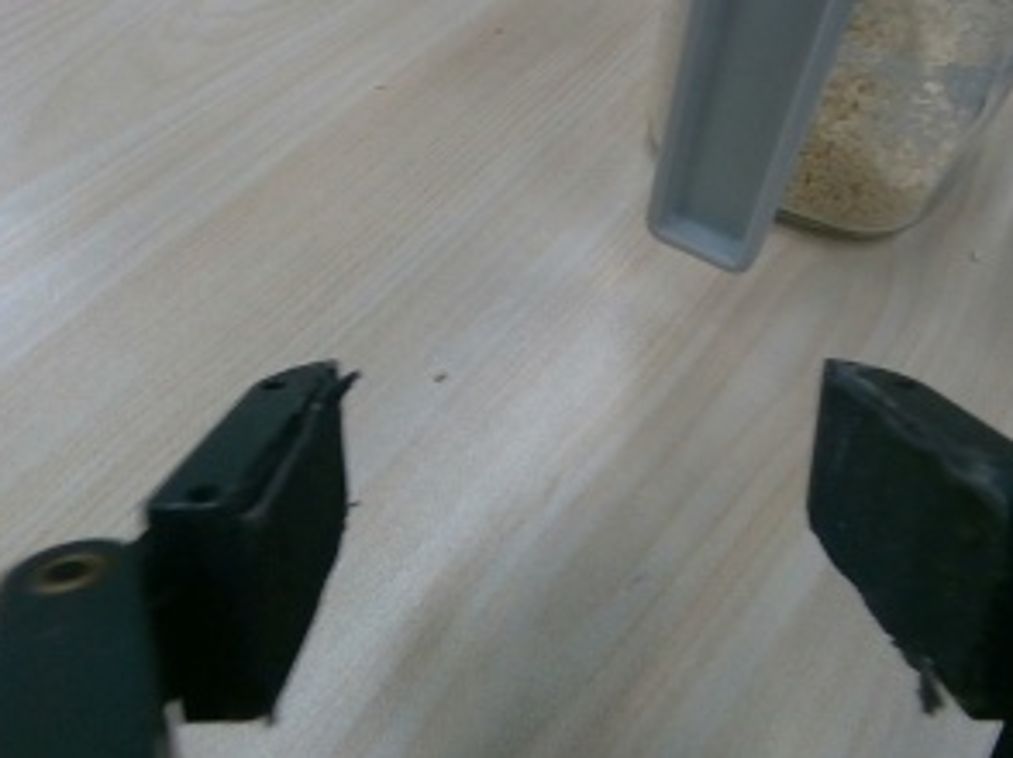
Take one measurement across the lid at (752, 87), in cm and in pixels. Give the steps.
True span ≈ 2.2 cm
Edge pixels: (681, 60), (812, 110)
Span in the image = √((812 − 681)² + (110 − 60)²) = 140 px
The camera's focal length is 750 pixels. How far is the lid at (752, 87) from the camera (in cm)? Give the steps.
Distance = focal length × true span / span in the image = 750 × 2.2 / 140 = 11.8 cm
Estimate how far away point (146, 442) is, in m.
0.150
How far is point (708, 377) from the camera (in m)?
0.156
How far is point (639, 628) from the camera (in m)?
0.129
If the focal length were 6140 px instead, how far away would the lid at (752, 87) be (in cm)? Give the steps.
Distance = focal length × true span / span in the image = 6140 × 2.2 / 140 = 96.5 cm
